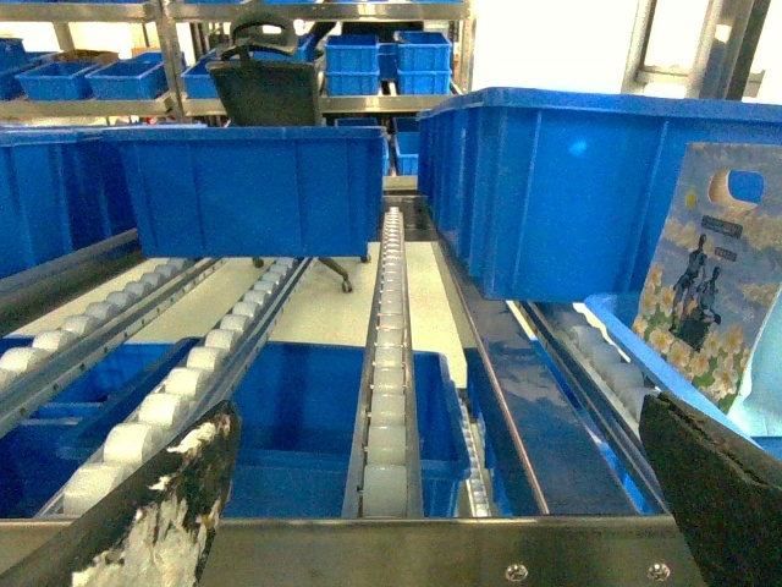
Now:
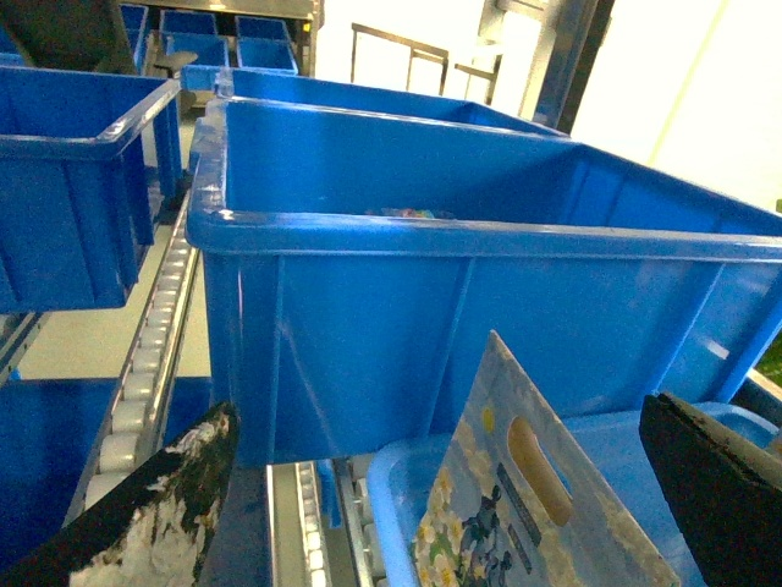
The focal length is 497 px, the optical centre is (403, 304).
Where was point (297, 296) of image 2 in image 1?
[544, 150]
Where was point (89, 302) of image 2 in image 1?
[346, 246]
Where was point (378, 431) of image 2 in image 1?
[589, 278]
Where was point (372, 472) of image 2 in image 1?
[587, 304]
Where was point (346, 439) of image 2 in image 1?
[565, 283]
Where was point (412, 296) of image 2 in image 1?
[621, 156]
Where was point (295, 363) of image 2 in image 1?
[537, 206]
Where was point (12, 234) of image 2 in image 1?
[308, 193]
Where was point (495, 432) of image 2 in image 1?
[698, 198]
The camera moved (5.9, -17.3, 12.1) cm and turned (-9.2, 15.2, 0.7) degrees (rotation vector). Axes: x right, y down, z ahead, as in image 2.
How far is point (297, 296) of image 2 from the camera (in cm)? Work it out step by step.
Same point in image 1: (544, 150)
Lens distortion: small
Corrected for the turn = (544, 150) rotated by (9.2, -15.2, -0.7) degrees = (410, 64)
Shift in y = 64 − 296 = -232 px
Pixels from centre = 64 − 304 = -240 px
Depth = (focal length × move down − pixels from centre × move ahead) ÷ shift = (497 × (-17.3) − (-240) × 12.1) ÷ (-232) = (-8598.1 − (-2904)) ÷ (-232) = -5694.1 ÷ (-232) = 24.5 cm
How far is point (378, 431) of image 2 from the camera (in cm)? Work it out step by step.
Same point in image 1: (589, 278)
Lens distortion: small
Corrected for the turn = (589, 278) rotated by (9.2, -15.2, -0.7) degrees = (451, 199)
Shift in y = 199 − 431 = -232 px
Pixels from centre = 199 − 304 = -105 px
Depth = (focal length × move down − pixels from centre × move ahead) ÷ shift = (497 × (-17.3) − (-105) × 12.1) ÷ (-232) = (-8598.1 − (-1270.5)) ÷ (-232) = -7327.6 ÷ (-232) = 31.6 cm
